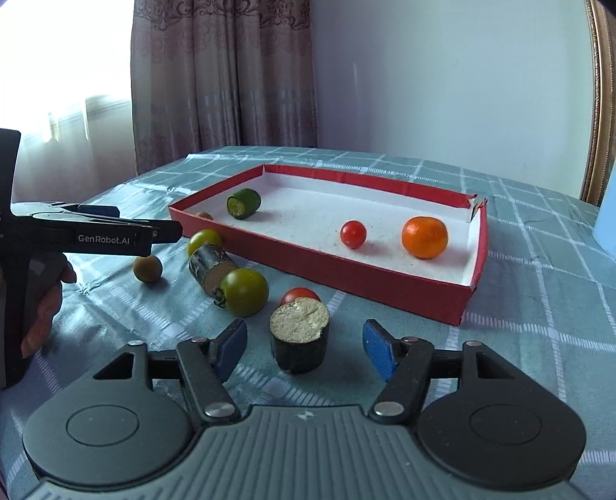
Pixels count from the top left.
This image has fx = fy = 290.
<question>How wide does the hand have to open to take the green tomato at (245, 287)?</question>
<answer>3.2 centimeters</answer>
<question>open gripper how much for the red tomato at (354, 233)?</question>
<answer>2.6 centimeters</answer>
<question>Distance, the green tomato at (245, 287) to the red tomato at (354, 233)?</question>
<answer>12.0 centimeters</answer>
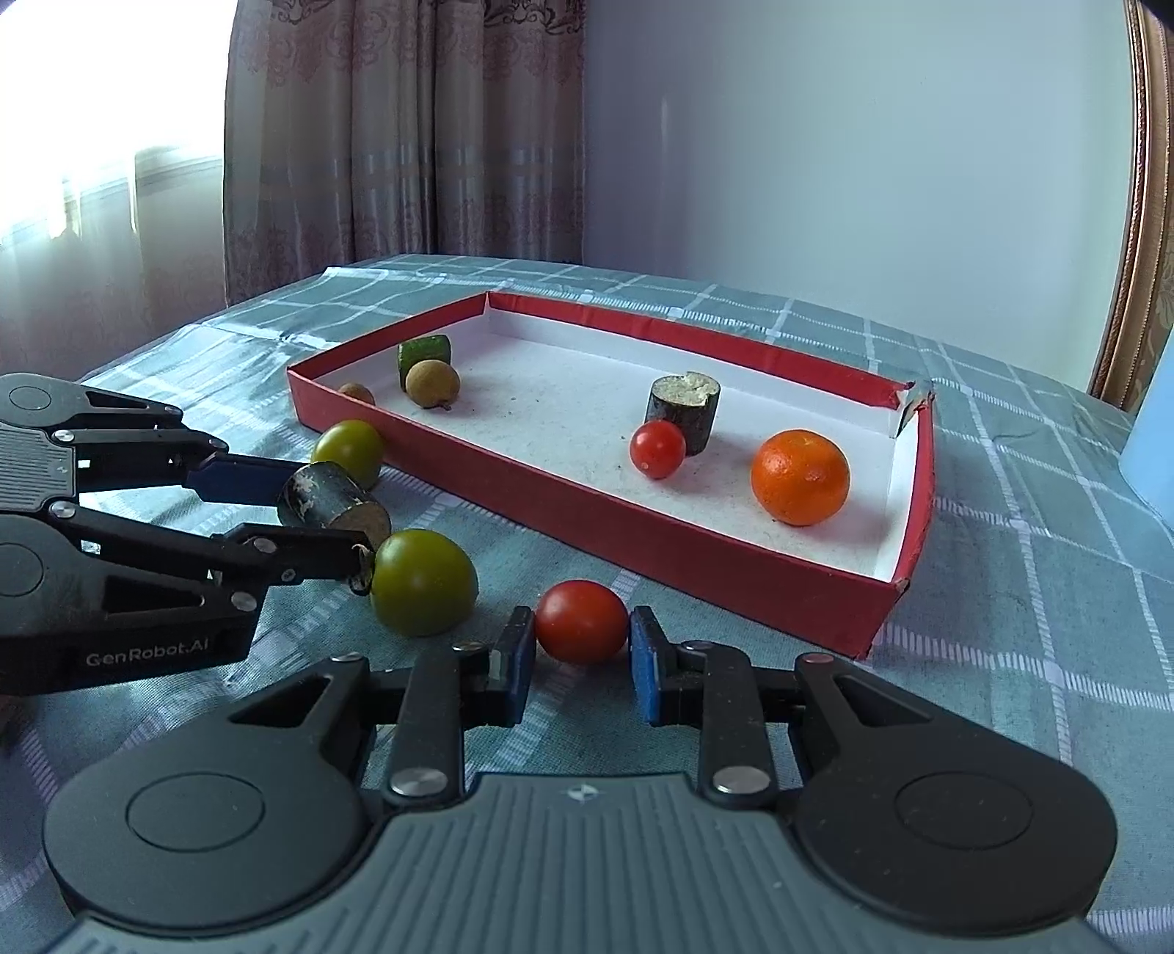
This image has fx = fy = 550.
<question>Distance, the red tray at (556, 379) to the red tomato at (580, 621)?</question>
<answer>22.8 centimeters</answer>
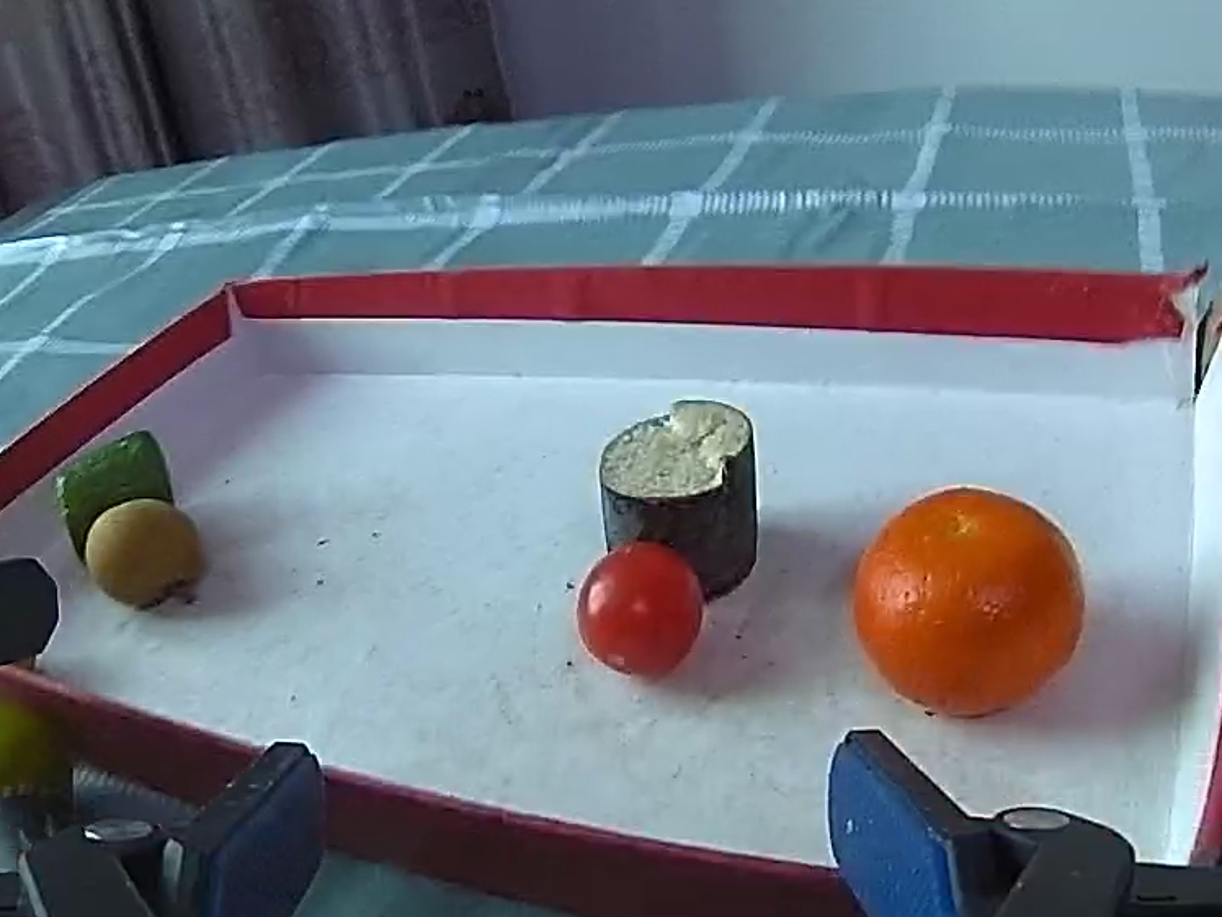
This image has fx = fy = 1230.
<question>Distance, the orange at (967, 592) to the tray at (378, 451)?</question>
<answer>19.6 centimeters</answer>
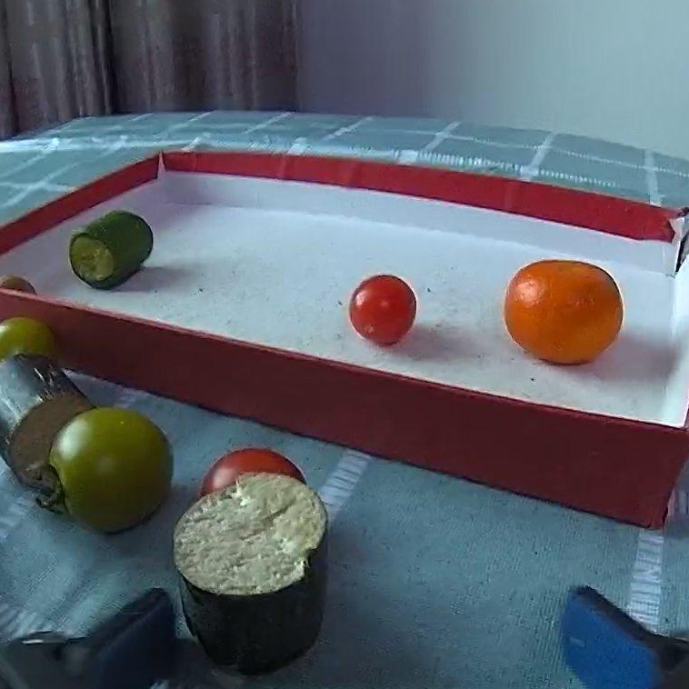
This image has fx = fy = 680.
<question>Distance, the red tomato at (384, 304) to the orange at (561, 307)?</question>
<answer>6.5 centimeters</answer>
